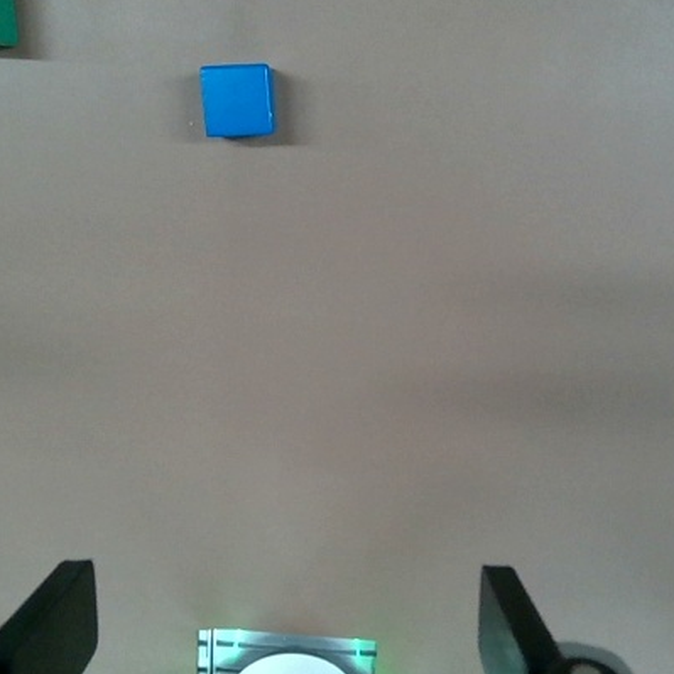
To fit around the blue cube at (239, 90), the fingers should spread 5.2 centimetres.
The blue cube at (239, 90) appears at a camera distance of 47.5 centimetres.
